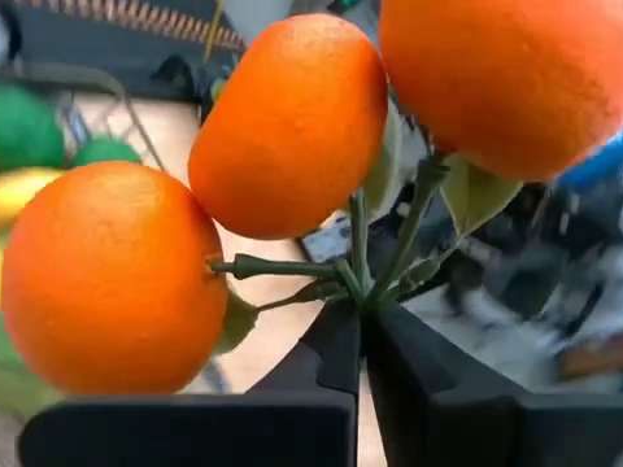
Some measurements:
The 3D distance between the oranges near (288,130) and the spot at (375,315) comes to 1.6 in.
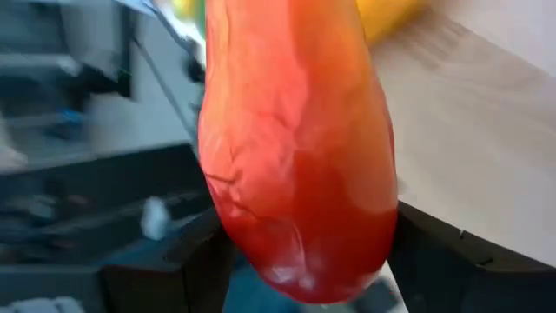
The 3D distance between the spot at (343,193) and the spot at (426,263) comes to 1.2 in.
